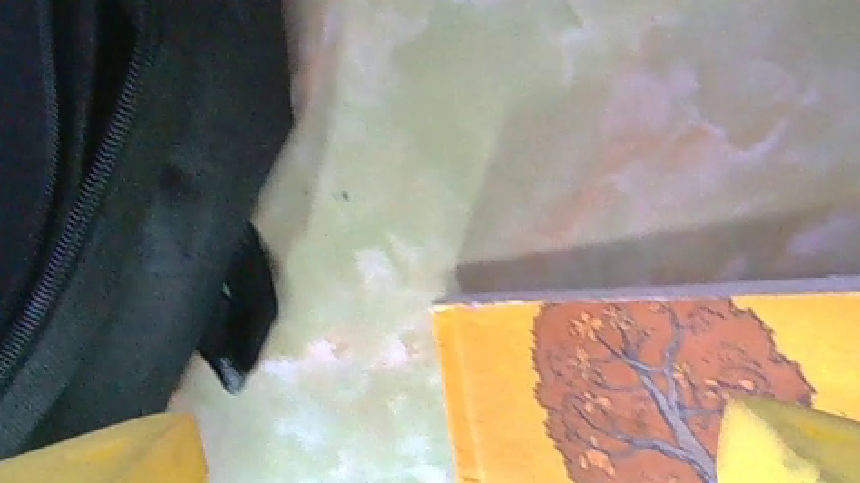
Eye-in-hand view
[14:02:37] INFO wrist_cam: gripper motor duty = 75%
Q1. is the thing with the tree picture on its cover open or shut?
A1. it's shut, with the cover facing up.

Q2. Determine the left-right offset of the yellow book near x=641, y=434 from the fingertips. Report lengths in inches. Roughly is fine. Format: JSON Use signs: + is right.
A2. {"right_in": 2}

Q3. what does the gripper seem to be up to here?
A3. it looks like it's moving in to pick up the yellow book.

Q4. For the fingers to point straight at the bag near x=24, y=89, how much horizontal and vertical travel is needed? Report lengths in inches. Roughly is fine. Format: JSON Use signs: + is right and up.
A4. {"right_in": -4, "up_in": 0}

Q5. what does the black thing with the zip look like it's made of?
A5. some kind of woven fabric

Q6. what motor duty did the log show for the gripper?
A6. the log shows the gripper motor duty at 75%.

